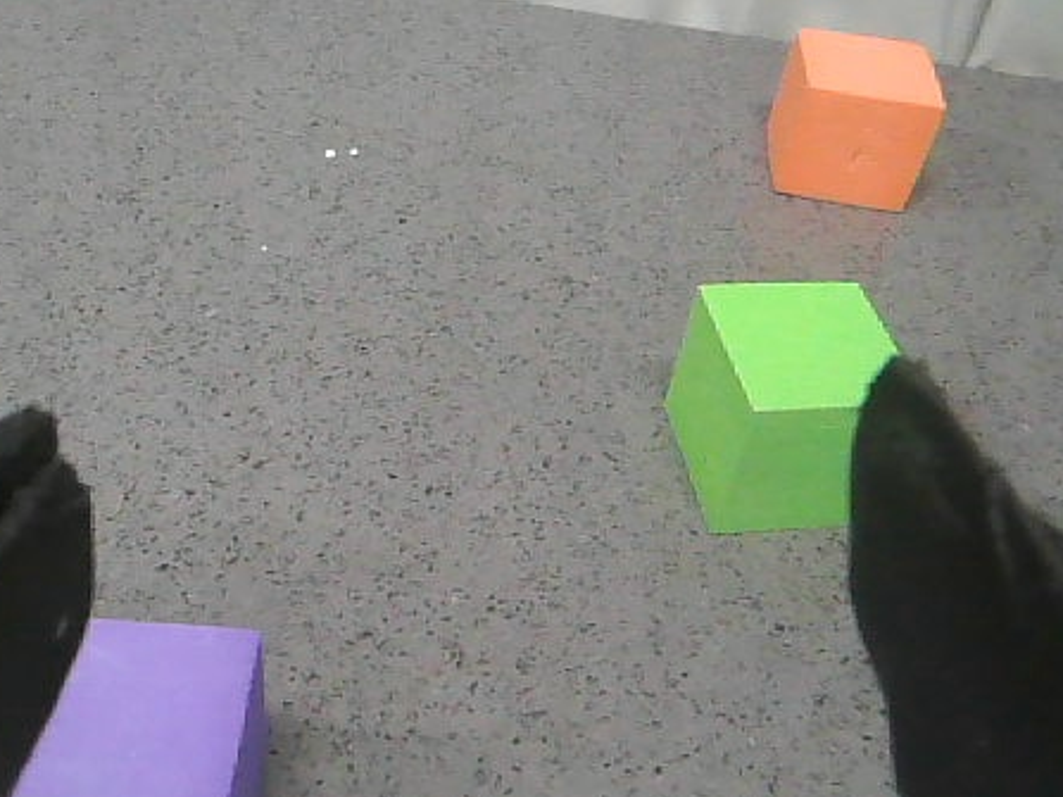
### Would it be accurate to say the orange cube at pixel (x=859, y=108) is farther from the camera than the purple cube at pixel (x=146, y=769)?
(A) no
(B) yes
B

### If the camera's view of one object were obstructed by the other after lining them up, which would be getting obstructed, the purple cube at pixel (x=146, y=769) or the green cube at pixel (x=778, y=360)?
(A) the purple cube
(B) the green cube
B

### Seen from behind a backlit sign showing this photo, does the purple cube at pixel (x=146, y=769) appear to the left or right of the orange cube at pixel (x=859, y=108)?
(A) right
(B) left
A

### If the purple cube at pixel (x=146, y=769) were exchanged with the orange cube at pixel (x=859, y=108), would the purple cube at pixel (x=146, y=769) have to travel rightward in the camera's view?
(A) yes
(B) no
A

